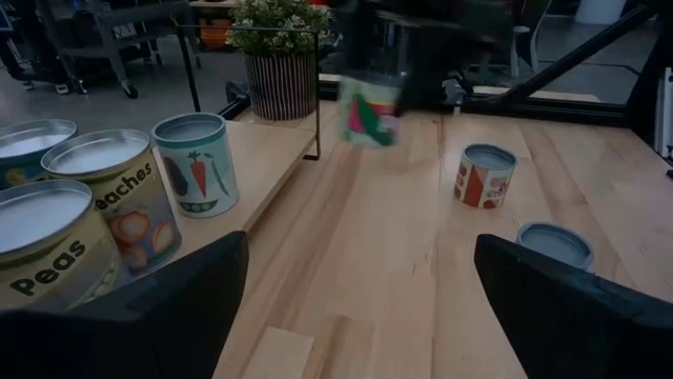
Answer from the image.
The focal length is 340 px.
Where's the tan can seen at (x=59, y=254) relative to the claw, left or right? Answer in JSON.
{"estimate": "left"}

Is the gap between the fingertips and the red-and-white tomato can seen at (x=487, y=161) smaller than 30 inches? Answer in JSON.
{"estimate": true}

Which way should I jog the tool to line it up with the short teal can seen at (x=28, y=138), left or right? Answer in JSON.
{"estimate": "left"}

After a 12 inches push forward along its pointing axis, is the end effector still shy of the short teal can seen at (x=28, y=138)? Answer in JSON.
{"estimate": false}

